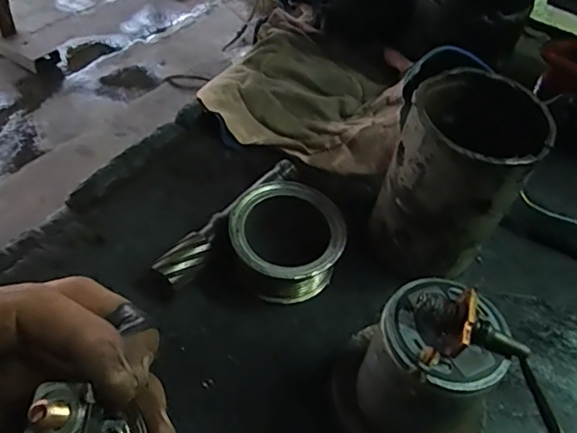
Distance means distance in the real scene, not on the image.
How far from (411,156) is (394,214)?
45mm

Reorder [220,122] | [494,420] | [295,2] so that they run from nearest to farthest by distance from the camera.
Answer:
[494,420] → [220,122] → [295,2]

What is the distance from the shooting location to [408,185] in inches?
10.59

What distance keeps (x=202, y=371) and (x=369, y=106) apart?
0.21 m

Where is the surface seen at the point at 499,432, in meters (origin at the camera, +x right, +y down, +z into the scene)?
(0.106, 0.108, 0.263)

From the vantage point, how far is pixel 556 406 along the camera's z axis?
277mm

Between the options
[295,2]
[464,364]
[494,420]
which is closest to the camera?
[464,364]

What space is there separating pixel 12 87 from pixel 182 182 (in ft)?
7.35

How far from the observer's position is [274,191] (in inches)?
12.01

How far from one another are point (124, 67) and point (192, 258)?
91.03 inches

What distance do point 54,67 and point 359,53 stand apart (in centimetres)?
225.9

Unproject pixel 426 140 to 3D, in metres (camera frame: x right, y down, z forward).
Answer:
(0.065, -0.036, 0.245)

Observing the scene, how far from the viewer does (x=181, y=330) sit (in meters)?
0.28

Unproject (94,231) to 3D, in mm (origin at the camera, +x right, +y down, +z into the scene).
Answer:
(-112, 9, 300)

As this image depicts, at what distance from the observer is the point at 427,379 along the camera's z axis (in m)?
0.19

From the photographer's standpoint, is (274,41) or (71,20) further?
(71,20)

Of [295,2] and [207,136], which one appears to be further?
[295,2]

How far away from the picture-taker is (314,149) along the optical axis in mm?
368

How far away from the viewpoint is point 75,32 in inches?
101.29

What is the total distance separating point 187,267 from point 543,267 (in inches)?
8.71

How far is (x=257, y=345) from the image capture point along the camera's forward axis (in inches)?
11.13

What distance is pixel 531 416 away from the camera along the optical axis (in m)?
0.27

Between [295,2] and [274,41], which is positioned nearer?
[274,41]
